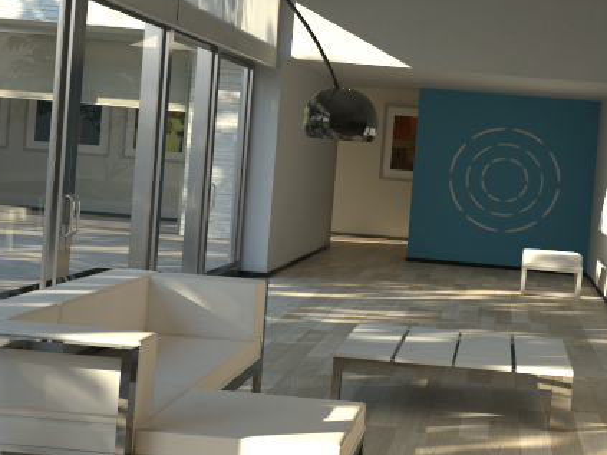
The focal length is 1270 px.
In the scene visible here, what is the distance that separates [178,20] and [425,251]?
7664 millimetres

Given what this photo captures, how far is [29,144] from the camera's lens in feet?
21.7

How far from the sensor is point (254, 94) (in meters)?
12.8

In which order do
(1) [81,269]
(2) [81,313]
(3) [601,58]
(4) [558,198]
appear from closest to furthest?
(2) [81,313] < (1) [81,269] < (3) [601,58] < (4) [558,198]

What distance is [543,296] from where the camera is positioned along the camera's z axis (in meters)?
12.9

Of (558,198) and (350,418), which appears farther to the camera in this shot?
(558,198)

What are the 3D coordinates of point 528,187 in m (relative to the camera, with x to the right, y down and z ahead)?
(2.82, -0.50, 15.77)

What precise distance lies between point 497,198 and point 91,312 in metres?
10.9

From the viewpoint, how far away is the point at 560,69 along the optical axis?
12.3m

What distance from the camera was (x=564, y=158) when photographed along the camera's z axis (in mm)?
15687

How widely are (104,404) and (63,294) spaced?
1145 millimetres

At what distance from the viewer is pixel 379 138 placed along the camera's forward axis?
65.2 feet

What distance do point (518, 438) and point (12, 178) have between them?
2780 mm

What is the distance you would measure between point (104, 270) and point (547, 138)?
33.3 ft

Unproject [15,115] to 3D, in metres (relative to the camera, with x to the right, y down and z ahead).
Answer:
(-1.39, -0.55, 6.39)

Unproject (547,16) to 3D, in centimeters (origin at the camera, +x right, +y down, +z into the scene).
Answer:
(239, -207, 1227)

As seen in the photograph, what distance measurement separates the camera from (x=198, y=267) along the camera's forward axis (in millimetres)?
10844

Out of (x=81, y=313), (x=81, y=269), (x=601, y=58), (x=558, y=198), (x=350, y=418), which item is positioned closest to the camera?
(x=350, y=418)

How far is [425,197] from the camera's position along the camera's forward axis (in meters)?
16.0

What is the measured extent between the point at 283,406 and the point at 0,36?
247 cm

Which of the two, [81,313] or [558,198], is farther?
[558,198]

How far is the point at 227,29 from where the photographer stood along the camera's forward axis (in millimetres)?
10453
